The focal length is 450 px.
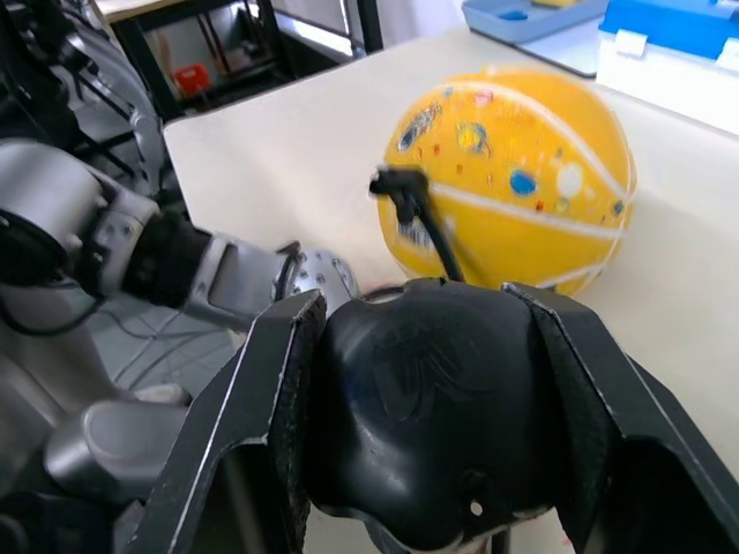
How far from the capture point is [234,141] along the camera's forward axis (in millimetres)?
647

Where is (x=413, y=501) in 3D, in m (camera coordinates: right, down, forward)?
(0.006, 0.032, 0.063)

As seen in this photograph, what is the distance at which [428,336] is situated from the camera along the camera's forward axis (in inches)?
2.97

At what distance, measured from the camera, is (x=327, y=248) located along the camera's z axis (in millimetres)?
445

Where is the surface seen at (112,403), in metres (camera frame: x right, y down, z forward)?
(-0.247, 0.126, 0.426)

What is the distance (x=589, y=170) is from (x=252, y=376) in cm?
23.6

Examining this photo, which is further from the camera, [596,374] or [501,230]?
[501,230]

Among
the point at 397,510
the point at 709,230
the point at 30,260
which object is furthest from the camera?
the point at 709,230

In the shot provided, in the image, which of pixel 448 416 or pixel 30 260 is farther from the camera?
pixel 30 260

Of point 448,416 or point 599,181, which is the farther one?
point 599,181

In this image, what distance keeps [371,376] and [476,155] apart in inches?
8.04

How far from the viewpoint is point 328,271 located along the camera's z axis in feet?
0.952

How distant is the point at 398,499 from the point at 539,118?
233 millimetres

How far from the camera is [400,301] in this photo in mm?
83

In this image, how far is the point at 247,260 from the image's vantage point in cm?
30.2

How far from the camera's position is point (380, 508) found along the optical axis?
65mm

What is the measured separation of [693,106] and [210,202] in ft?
1.797

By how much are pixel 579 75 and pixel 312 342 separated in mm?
655

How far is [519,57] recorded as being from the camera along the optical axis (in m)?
0.679

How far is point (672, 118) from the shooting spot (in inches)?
19.57

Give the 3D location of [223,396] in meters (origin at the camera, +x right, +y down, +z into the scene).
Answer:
(-0.021, 0.018, 0.064)

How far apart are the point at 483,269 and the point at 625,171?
10.0 centimetres

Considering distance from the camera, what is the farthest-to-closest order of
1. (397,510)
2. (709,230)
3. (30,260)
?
(709,230), (30,260), (397,510)
